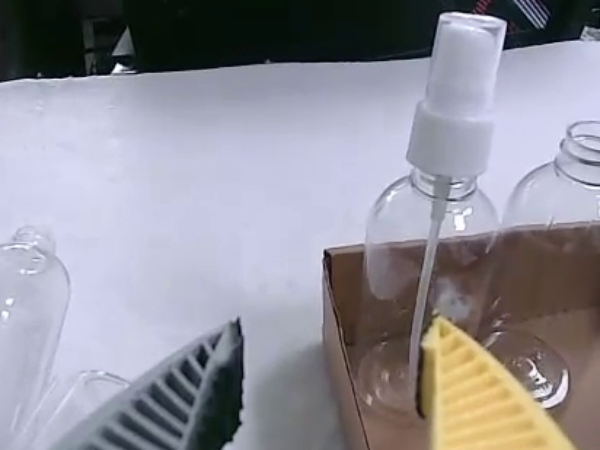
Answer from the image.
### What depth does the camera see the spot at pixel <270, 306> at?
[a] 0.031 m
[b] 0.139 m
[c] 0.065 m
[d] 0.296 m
d

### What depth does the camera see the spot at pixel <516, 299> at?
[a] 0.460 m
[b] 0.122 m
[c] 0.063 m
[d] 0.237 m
d

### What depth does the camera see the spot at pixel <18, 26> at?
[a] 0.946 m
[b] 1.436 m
b

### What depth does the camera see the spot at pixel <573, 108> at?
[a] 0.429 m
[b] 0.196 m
a

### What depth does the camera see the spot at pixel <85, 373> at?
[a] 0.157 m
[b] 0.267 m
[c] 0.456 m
b

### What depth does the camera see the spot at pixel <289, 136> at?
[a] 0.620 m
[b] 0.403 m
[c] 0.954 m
b

